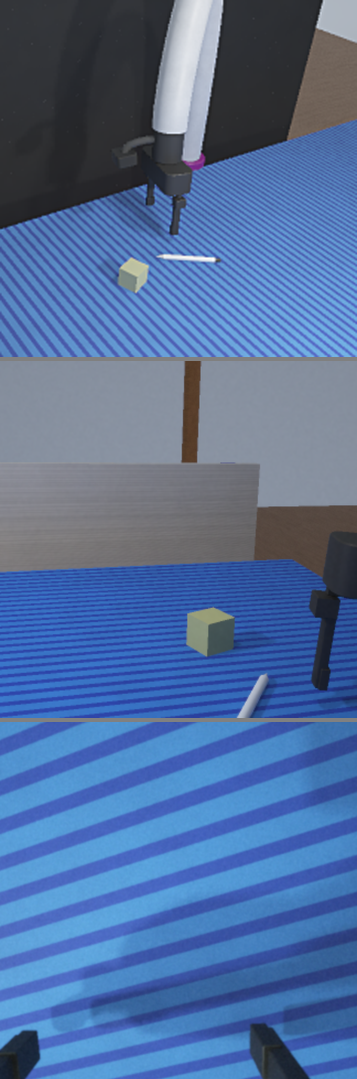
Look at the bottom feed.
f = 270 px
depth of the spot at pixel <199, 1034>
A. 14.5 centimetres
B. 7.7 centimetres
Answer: A
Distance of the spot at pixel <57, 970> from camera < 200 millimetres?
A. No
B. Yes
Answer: B
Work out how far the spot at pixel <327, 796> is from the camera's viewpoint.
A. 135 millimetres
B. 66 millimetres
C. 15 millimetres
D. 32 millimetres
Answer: A
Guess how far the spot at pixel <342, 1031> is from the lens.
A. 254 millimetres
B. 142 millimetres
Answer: B
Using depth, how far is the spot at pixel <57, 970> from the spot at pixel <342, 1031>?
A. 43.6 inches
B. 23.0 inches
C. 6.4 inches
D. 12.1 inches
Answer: C
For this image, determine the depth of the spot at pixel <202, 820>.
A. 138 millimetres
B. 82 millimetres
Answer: A
